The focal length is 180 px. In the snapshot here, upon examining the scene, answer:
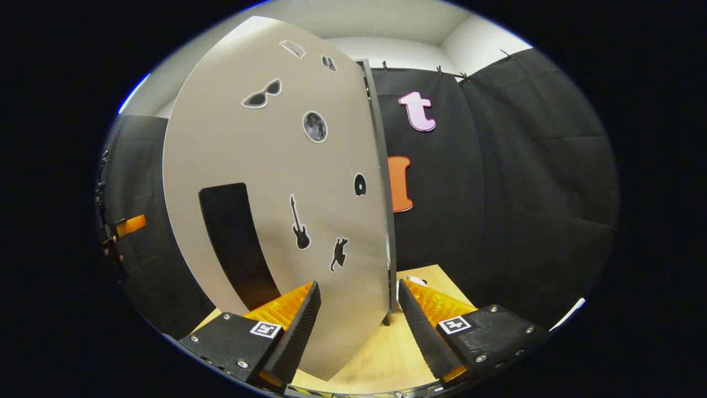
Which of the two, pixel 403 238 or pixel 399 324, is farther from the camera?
pixel 403 238

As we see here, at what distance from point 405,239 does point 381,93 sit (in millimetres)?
273

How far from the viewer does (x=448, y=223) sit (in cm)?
26.3

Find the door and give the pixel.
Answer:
(265, 188)

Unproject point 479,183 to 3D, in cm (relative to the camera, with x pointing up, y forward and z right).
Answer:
(3.9, 25.0, 21.6)

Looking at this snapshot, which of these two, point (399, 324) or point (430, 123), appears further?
point (430, 123)

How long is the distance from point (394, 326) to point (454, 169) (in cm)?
27.1

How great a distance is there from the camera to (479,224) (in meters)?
0.26

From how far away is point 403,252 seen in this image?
0.27 m

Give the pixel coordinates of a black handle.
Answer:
[235,243]

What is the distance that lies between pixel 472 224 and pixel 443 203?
0.258 ft

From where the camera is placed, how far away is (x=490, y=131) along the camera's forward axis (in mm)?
209

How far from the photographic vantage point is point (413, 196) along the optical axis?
10.20 inches

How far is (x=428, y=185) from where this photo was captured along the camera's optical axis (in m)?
0.26

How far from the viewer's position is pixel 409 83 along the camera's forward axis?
0.22 metres

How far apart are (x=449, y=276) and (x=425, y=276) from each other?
0.09 m

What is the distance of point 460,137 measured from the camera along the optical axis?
0.24 m

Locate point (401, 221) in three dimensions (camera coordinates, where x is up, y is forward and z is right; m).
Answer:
(-0.032, 0.265, 0.072)

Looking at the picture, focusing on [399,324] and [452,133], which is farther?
[452,133]
